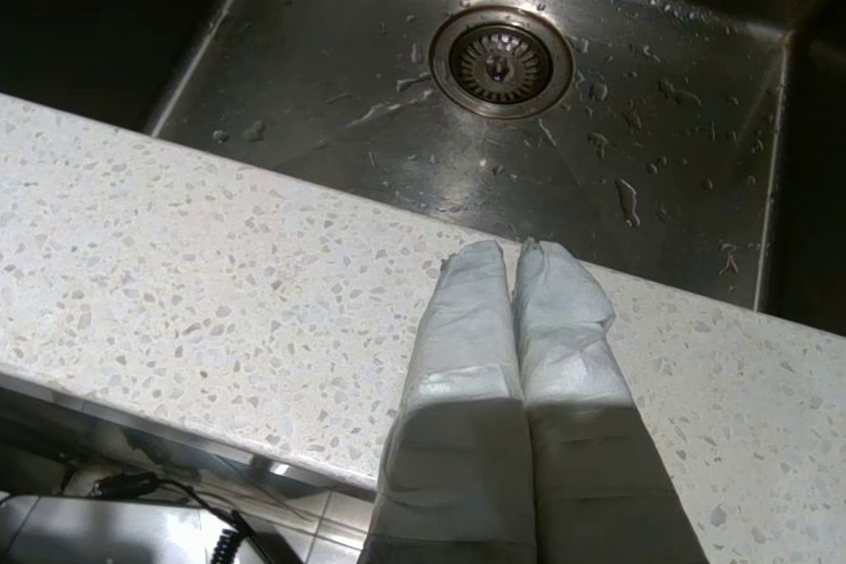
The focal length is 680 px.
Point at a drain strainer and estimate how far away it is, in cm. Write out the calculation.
Pixel: (501, 58)
Edges: (430, 62), (571, 62)
Span in pixels = 571 − 430 = 141 px
Physical span ≈ 12.1 cm
Distance from the camera = focal length × physical span / span in pixels = 680 × 12.1 / 141 = 58.4 cm
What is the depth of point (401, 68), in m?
0.57
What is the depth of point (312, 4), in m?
0.60
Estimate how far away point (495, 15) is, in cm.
60.1
